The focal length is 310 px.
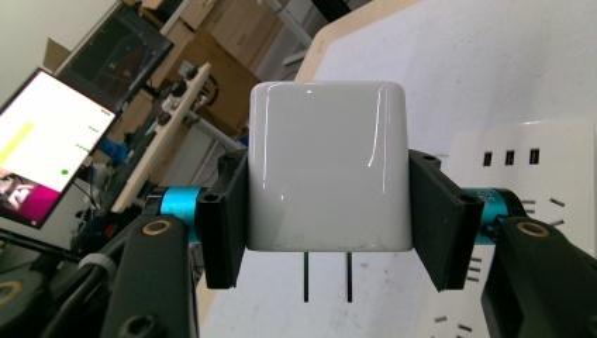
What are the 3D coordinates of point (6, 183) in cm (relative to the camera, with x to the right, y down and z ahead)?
(-115.7, 5.8, 120.1)

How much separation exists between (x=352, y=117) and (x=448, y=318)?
0.561 feet

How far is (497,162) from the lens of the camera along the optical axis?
8.54 inches

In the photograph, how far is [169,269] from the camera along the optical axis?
0.056 metres

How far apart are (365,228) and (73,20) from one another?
2.728 m

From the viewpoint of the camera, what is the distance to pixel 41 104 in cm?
126.8

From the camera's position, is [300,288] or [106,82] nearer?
[300,288]

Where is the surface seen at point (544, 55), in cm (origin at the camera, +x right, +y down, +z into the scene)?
(21.5, -9.9, 26.6)

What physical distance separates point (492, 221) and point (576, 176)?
0.167m

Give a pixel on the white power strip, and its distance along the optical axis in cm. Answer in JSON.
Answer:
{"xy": [524, 151], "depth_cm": 20.8}

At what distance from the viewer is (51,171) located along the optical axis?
4.216 ft

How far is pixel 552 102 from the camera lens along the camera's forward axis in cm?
24.1

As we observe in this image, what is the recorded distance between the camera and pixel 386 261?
0.268m

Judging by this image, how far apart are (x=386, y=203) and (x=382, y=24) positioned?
1.572 ft

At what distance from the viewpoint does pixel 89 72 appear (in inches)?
56.81

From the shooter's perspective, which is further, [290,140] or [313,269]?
[313,269]

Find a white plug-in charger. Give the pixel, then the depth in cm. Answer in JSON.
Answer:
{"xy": [327, 172], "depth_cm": 7.7}

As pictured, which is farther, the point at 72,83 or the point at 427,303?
the point at 72,83

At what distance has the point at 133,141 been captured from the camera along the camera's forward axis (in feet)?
5.073
